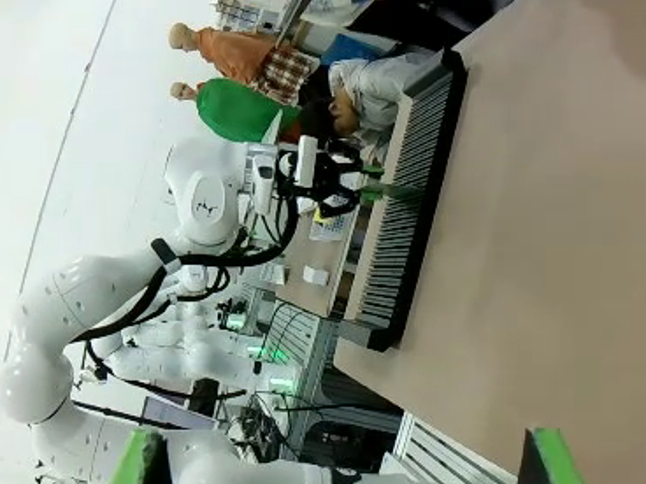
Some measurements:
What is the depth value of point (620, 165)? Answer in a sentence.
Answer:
The range from the camera to point (620, 165) is 20.6in.
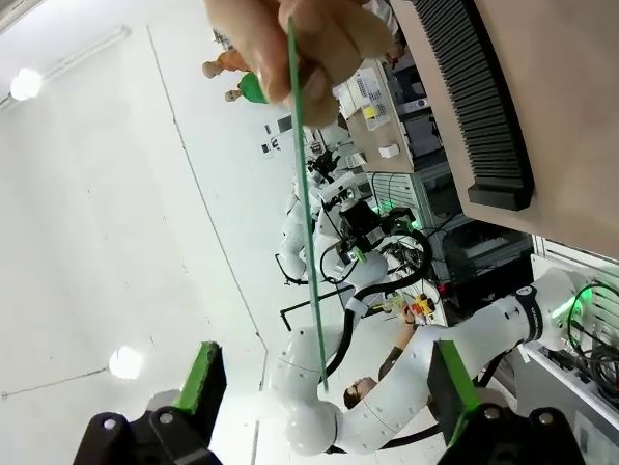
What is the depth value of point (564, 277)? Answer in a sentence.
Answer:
The range from the camera to point (564, 277) is 27.8in.
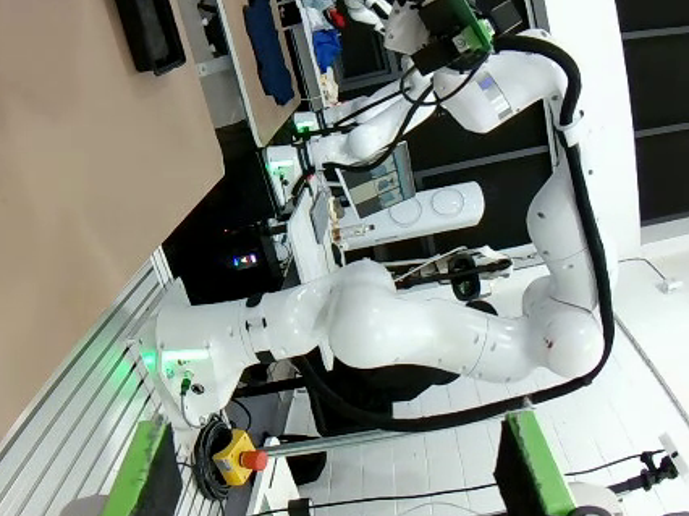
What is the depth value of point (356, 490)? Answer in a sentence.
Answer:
The range from the camera to point (356, 490) is 126.5in.
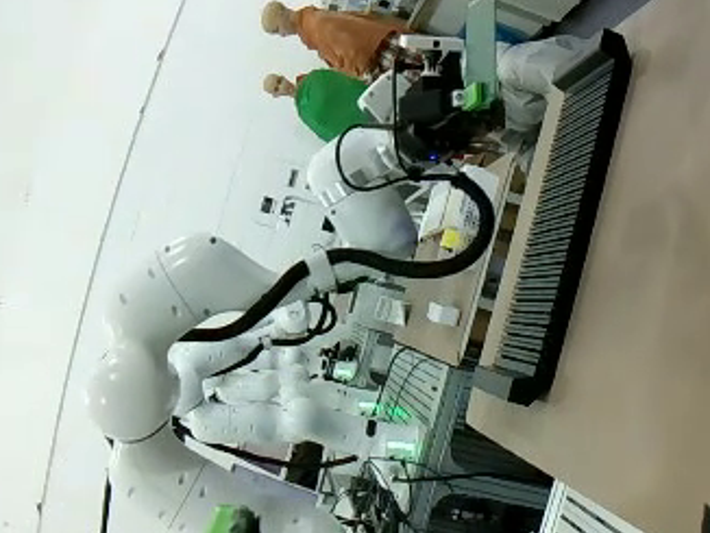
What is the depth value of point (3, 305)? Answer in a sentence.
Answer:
The range from the camera to point (3, 305) is 209.7in.
